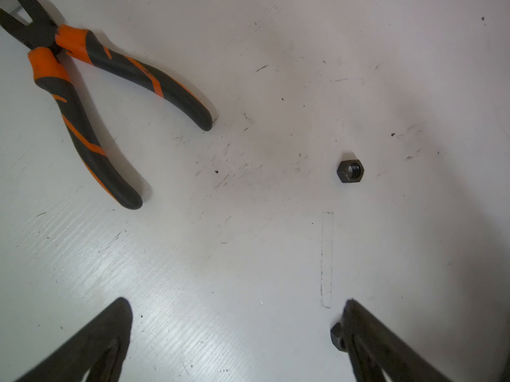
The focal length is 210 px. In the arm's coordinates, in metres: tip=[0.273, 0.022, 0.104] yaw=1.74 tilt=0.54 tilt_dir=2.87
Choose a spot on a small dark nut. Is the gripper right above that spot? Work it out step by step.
Small dark nut: pixel (349, 170)
Spot straight below the gripper: (208, 255)
Error right in the image ≈ 0.134 m
Error up in the image ≈ 0.070 m
Image right, in the arm's axes = (cos(yaw), sin(yaw)) = (cos(1.74), sin(1.74)) = (-0.168, 0.986)
Image up, in the arm's axes = (-sin(yaw), cos(yaw)) = (-0.986, -0.168)
Move = error right × image right + error up × image up = 0.134 × (-0.168, 0.986) + 0.070 × (-0.986, -0.168) = (-0.092, 0.120) m
Target = tip + move = (0.273, 0.022) + (-0.092, 0.120) = (0.181, 0.142) m
Length of the move = √((-0.092)² + 0.120²) = 0.151 m
Lined up (within 0.02 m)? 0.151 ≥ 0.02, so no
